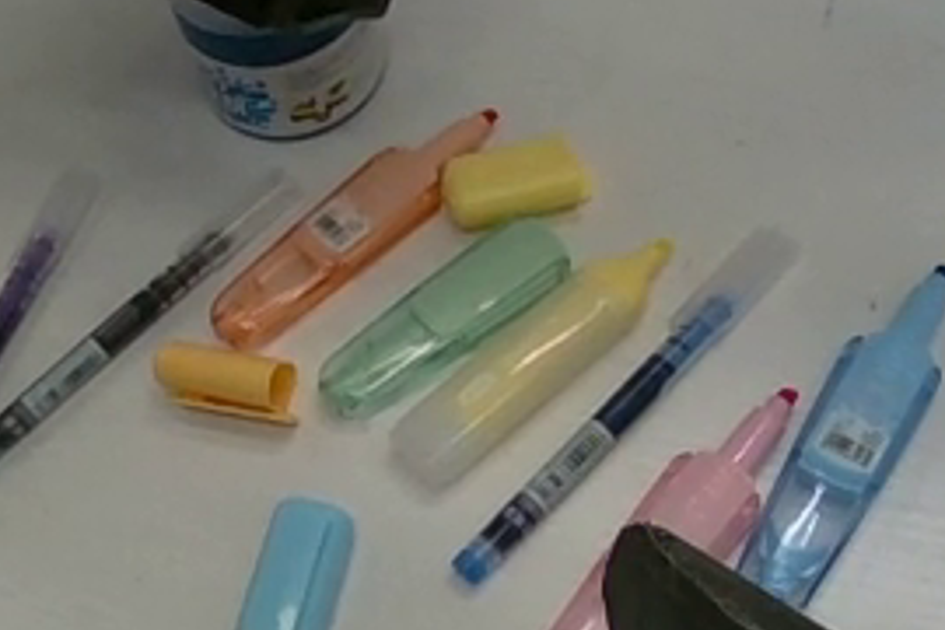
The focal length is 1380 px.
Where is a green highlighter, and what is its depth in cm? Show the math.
Location: (512, 264)
Endpoints: (326, 403), (555, 236)
Apparent size = sqrt((555 - 326)^2 + (403 - 236)^2) = 283 px
Actual size ≈ 8.6 cm
Depth = focal length * actual size / apparent size = 1380 * 8.6 / 283 = 41.9 cm
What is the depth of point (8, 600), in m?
0.410
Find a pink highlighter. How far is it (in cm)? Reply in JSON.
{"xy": [705, 498], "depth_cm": 36.7}
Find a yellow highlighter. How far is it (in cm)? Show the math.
Location: (582, 323)
Endpoints: (407, 467), (667, 242)
Apparent size = sqrt((667 - 407)^2 + (467 - 242)^2) = 344 px
Actual size ≈ 10.4 cm
Depth = focal length * actual size / apparent size = 1380 * 10.4 / 344 = 41.7 cm
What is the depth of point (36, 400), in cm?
43.3
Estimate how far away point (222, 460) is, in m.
0.417
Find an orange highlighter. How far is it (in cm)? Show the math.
Location: (386, 201)
Endpoints: (216, 331), (495, 114)
Apparent size = sqrt((495 - 216)^2 + (331 - 114)^2) = 353 px
Actual size ≈ 11.6 cm
Depth = focal length * actual size / apparent size = 1380 * 11.6 / 353 = 45.3 cm
